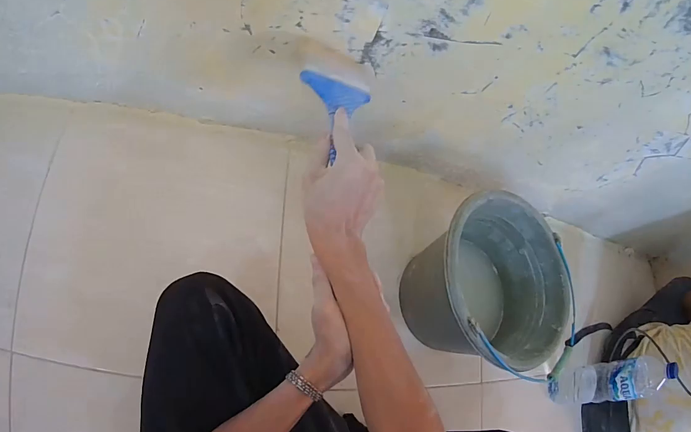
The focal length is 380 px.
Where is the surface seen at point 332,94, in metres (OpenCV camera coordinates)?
(-0.015, -0.136, 0.412)

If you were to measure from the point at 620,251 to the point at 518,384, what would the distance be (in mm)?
739

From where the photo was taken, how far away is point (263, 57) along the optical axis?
1.553 feet

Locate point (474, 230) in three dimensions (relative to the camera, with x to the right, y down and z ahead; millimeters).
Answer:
(224, 23, 641)

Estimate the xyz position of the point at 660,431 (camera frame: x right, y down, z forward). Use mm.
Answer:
(751, 489, 553)

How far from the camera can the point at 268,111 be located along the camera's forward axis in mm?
586

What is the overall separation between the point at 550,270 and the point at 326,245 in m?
0.451

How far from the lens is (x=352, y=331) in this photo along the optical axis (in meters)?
0.332

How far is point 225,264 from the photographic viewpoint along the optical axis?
1.706 feet

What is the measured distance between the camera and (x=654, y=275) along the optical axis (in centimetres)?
114.6

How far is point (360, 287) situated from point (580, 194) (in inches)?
27.87

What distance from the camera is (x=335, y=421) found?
1.408ft

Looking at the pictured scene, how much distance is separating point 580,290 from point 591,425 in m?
0.393

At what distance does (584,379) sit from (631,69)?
65.0 cm

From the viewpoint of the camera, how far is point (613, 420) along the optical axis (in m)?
0.656

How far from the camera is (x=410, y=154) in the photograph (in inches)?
27.01

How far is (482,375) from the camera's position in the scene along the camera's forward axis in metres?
0.669

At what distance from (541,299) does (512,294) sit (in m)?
0.064
